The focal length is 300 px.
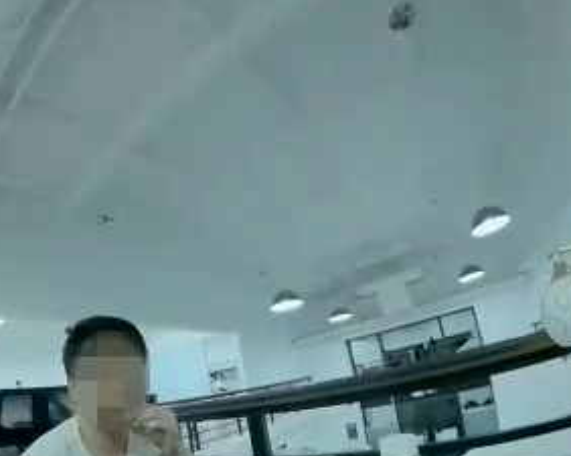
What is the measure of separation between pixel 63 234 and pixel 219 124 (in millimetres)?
2432

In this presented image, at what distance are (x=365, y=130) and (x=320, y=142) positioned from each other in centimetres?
51.5

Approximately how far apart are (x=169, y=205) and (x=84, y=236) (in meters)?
1.251

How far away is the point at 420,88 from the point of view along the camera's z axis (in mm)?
3272

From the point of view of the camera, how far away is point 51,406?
68.1 cm

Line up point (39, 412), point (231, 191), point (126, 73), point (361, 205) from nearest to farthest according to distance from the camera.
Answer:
point (39, 412) < point (126, 73) < point (231, 191) < point (361, 205)

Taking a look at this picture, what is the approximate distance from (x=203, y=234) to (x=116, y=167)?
162.9 cm

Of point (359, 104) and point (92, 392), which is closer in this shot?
point (92, 392)

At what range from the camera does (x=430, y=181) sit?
4.448 metres

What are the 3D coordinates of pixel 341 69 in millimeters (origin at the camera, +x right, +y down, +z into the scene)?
(548, -1483, 2967)

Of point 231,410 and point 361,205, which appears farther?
point 361,205

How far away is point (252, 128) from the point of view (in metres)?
3.254

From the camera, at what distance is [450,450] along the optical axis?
2.140 ft

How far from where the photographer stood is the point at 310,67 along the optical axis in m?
2.882

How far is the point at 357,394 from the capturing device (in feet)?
2.570

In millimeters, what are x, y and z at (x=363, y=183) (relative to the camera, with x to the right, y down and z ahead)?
(1028, -601, 4281)

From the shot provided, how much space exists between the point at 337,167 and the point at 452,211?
2.407m

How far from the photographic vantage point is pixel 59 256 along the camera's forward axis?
3.600 meters

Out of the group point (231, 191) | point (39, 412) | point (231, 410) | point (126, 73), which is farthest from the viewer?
point (231, 191)

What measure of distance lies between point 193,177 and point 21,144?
1853 mm

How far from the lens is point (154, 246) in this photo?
4.223 m

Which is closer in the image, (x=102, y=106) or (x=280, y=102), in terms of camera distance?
(x=102, y=106)

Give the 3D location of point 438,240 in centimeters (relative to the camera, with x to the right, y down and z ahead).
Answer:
(275.8, 11.6, 559.8)
